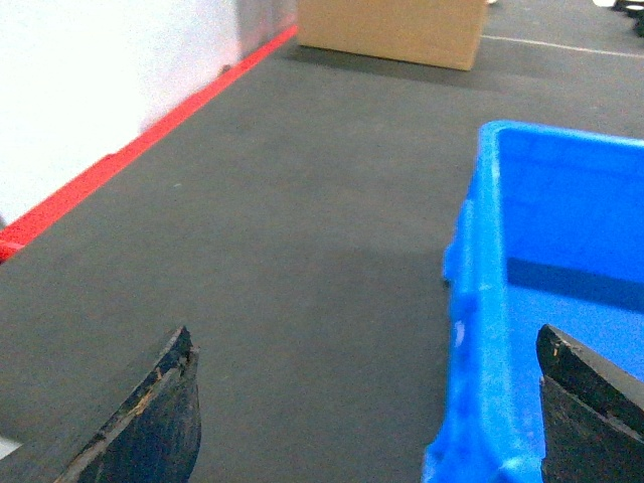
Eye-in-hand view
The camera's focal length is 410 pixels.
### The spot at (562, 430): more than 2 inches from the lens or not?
yes

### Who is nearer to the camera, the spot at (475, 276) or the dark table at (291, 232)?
the spot at (475, 276)

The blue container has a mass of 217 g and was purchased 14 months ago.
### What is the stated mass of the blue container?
The stated mass of the blue container is 217 g.

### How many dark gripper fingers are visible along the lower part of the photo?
Two gripper fingers

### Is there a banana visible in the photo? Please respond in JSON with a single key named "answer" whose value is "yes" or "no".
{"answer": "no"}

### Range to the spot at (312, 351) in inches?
15.2 inches

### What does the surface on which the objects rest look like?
The objects rest on a flat, dark grey surface.

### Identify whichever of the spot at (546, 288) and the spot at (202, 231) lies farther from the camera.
the spot at (202, 231)

